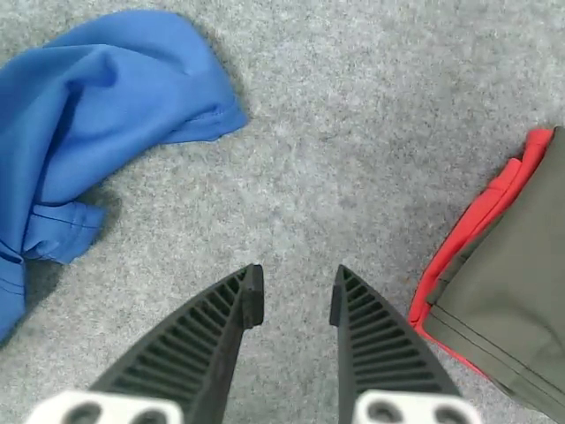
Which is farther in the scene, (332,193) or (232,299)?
(332,193)

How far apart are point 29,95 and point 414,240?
268 mm

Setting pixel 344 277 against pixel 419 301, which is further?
pixel 419 301

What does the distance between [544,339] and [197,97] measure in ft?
0.919

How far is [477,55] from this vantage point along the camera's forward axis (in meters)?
0.300

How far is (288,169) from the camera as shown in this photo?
0.944ft

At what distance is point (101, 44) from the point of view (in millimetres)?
232

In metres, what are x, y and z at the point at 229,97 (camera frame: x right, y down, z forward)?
(-0.040, -0.074, 0.257)

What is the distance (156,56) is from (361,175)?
0.520ft

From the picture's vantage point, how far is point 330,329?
0.293 m

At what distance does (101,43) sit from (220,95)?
0.258 ft

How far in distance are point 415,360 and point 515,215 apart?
21.1 centimetres

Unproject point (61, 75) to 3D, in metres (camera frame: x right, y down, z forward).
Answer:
(-0.132, -0.078, 0.229)

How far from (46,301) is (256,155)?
176 mm

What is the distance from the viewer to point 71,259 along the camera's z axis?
0.261 meters

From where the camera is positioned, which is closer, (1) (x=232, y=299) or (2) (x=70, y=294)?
(1) (x=232, y=299)

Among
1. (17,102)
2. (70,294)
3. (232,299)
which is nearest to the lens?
(232,299)

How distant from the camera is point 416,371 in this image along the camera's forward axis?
0.086 meters

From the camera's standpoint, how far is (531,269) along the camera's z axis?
266 mm

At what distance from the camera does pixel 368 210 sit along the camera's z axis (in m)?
0.294

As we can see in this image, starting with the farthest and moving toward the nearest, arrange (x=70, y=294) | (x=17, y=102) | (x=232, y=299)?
(x=70, y=294), (x=17, y=102), (x=232, y=299)

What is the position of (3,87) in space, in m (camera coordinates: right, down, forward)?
(-0.166, -0.072, 0.228)

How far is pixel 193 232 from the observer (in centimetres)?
28.3
